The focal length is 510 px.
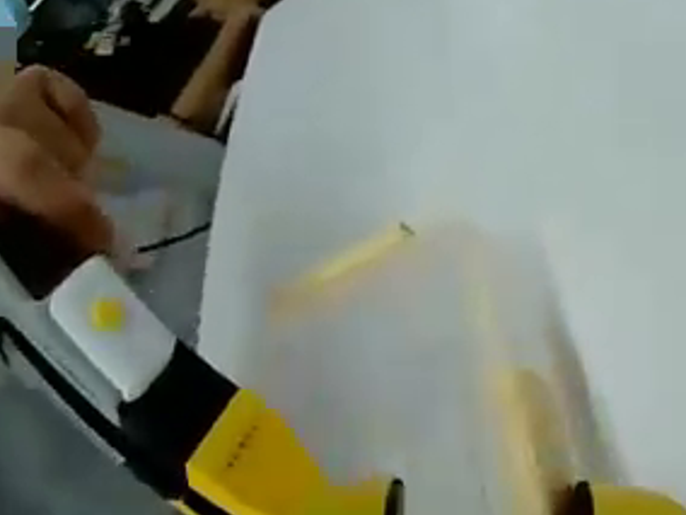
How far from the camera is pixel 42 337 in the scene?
0.108 metres

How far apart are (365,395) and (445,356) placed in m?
0.049

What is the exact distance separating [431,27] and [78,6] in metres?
3.961

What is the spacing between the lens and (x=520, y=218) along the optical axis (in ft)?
0.748

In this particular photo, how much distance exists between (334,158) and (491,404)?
221 millimetres

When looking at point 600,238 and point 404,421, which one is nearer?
point 600,238

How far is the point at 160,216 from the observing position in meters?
0.454

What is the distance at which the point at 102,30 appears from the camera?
919mm

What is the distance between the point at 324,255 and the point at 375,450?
0.429 feet

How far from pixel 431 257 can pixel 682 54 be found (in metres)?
0.168

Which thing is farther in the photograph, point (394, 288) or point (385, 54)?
point (385, 54)

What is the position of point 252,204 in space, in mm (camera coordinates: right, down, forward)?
(-76, -43, 419)

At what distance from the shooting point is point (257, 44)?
633mm

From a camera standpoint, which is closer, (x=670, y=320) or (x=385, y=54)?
(x=670, y=320)

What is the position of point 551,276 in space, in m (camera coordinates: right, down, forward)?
(0.088, 0.008, 0.204)

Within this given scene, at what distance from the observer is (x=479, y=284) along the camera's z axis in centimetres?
22.9

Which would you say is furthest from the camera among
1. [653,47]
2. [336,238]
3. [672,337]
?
[336,238]

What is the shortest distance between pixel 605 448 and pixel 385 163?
216mm

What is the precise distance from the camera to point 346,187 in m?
0.335

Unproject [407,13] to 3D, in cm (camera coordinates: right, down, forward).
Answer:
(4.5, -20.6, 39.6)

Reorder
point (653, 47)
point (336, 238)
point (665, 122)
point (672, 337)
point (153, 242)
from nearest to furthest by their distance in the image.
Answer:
point (672, 337) < point (665, 122) < point (653, 47) < point (336, 238) < point (153, 242)

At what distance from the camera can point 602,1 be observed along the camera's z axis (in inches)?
9.89

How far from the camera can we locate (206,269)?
1.410 ft
